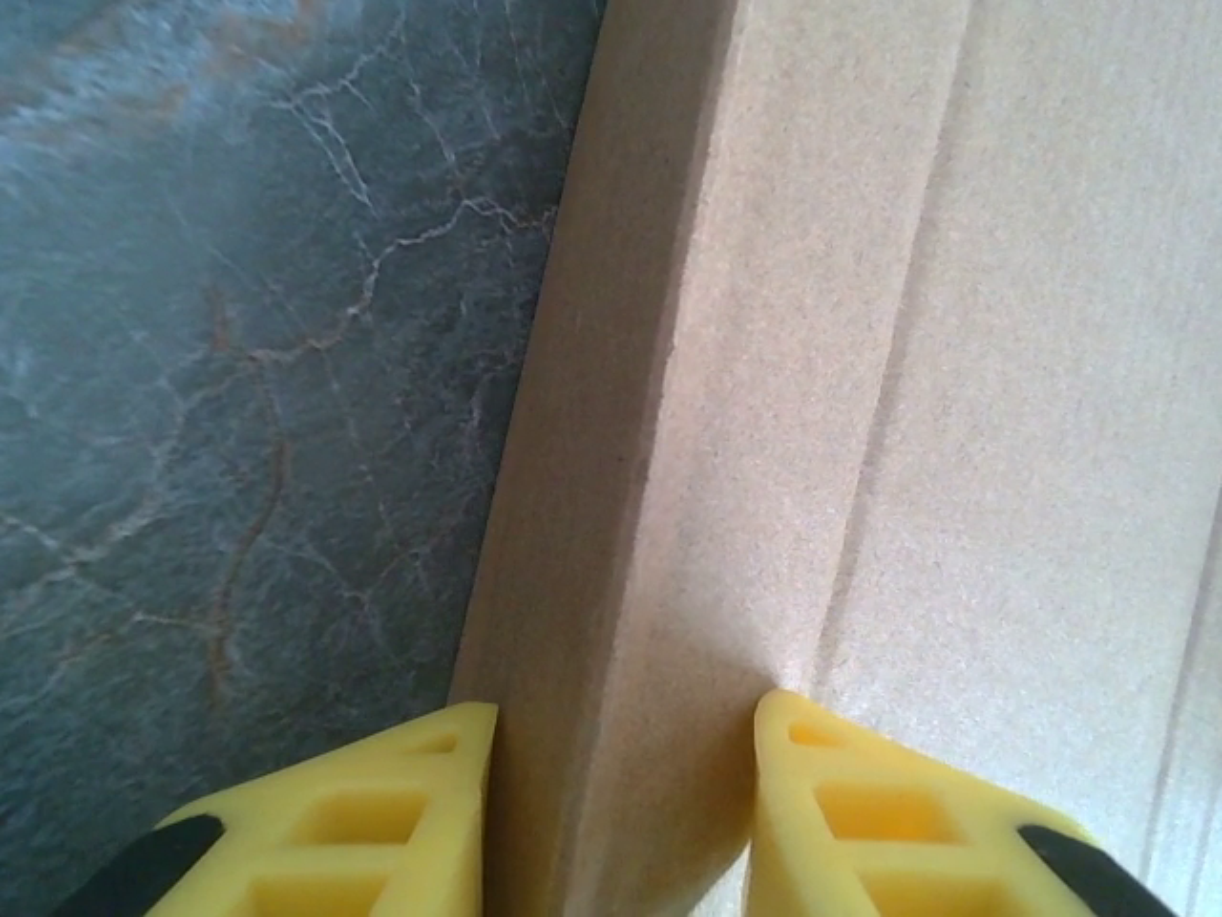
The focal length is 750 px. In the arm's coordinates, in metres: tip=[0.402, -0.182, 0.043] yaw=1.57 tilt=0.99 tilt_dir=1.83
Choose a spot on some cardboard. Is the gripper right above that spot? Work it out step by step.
Cardboard: at (867, 430)
Spot straight below the gripper: (438, 670)
Gap right in the picture ≈ 0.028 m
Gap up in the picture ≈ 0.036 m
Picture right, in the arm's axes = (cos(yaw), sin(yaw)) = (cos(1.57), sin(1.57)) = (0.001, 1.000)
Picture up, in the arm's axes = (-sin(yaw), cos(yaw)) = (-1.000, 0.001)
Move = gap right × picture right + gap up × picture up = 0.028 × (0.001, 1.000) + 0.036 × (-1.000, 0.001) = (-0.036, 0.028) m
Target = tip + move = (0.402, -0.182) + (-0.036, 0.028) = (0.366, -0.154) m
Length of the move = √((-0.036)² + 0.028²) = 0.046 m
Lined up (within 0.02 m)? 0.046 ≥ 0.02, so no
